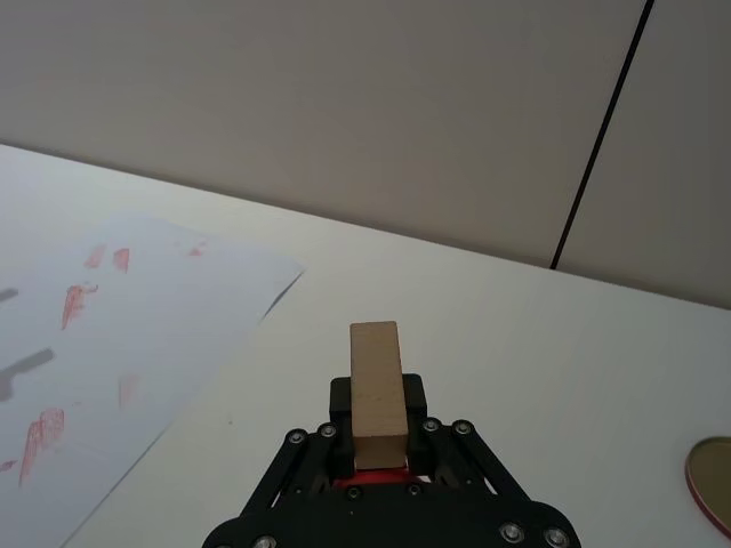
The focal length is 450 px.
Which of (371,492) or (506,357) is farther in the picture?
(506,357)

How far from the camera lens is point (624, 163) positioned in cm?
31.2

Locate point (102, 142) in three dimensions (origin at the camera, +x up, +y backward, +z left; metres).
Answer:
(0.145, -0.486, 0.286)

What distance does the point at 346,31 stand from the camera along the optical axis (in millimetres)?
326

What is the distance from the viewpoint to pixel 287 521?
0.106m

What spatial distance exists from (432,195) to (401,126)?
0.065 metres

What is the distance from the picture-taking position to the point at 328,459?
0.470ft

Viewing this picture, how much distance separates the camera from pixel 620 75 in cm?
28.1

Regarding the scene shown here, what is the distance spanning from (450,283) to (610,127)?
0.158 metres

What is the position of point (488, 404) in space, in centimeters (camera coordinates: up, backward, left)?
(-8.2, -28.4, -7.8)

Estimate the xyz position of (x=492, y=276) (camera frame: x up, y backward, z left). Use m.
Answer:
(-0.002, -0.371, -0.106)

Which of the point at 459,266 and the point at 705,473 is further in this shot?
the point at 459,266

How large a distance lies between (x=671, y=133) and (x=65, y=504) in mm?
416

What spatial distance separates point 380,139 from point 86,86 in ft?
1.024

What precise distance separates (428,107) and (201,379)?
0.253 m

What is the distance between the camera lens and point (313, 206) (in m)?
0.439

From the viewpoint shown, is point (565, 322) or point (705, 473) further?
point (565, 322)

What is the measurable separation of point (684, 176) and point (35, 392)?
44.9 cm

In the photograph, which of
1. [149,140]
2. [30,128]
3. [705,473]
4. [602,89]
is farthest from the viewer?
[30,128]

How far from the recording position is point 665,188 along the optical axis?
0.311 metres

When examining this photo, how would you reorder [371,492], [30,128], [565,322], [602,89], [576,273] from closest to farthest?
[371,492], [602,89], [565,322], [576,273], [30,128]

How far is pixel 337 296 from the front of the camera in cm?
35.4

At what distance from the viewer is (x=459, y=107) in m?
0.331
